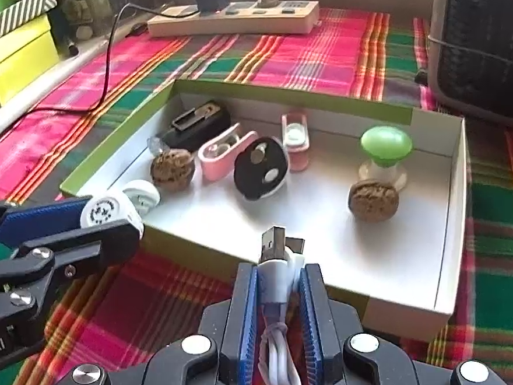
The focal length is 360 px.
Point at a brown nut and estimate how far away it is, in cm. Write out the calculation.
Position in the image: (171, 168)
Edges: (150, 170), (194, 170)
Size in the image = 194 - 150 = 44 px
Physical size ≈ 3.0 cm
Distance from the camera = focal length × physical size / size in the image = 360 × 3.0 / 44 = 24.5 cm
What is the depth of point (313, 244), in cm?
20.4
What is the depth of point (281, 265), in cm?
11.5
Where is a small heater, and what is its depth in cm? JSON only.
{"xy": [502, 23], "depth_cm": 21.0}
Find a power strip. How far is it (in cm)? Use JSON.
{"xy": [291, 17], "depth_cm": 42.4}
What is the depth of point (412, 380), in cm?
6.4
